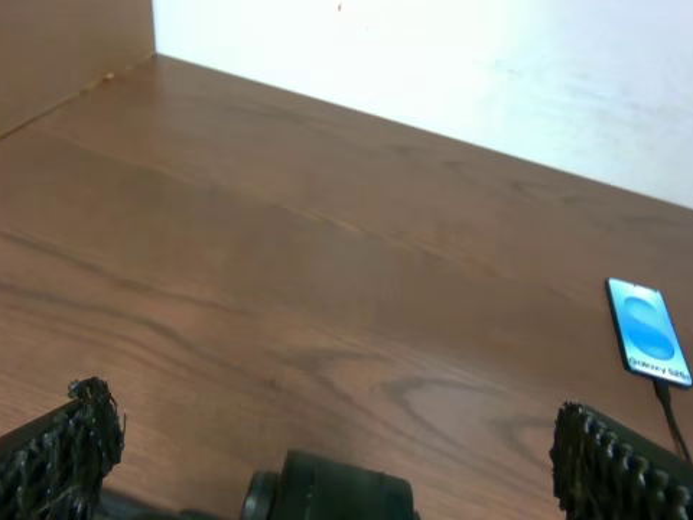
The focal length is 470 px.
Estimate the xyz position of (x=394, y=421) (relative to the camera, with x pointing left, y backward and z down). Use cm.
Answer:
(-4.4, -43.3, 14.8)

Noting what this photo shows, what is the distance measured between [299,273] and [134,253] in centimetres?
18.6

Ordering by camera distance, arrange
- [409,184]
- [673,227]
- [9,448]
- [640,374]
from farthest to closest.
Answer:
[673,227] → [409,184] → [640,374] → [9,448]

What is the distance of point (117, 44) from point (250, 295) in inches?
22.37

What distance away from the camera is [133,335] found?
0.444 m

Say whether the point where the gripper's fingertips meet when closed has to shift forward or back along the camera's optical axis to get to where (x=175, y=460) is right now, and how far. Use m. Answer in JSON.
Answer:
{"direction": "forward", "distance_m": 0.277}

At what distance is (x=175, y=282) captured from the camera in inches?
19.70

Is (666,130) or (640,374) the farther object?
(666,130)

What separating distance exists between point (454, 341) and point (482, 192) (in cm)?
32.0

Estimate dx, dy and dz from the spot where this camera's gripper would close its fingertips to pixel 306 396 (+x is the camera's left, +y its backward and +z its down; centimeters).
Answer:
(3.4, -33.9, 9.3)

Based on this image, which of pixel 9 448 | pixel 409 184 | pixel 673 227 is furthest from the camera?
pixel 673 227

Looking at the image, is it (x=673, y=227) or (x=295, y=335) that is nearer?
(x=295, y=335)

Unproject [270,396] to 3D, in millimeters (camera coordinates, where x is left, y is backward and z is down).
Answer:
(70, -427, 125)

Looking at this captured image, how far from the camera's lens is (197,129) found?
0.729 meters

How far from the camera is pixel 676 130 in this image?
30.07 inches

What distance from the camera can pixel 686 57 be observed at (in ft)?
2.299

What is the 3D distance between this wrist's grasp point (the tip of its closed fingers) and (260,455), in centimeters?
32.6

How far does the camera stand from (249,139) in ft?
2.413

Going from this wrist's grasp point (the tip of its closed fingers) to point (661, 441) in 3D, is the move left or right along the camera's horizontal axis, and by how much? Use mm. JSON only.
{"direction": "right", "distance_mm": 320}

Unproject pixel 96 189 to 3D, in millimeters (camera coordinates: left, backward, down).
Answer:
(317, -584, -89)

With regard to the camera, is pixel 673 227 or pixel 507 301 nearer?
pixel 507 301

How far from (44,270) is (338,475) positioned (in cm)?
41.3

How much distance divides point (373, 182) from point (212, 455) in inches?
18.00

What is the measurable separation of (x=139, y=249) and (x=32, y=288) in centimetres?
11.1

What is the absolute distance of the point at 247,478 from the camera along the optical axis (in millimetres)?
372

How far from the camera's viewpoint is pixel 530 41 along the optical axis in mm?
736

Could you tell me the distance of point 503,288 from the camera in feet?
1.953
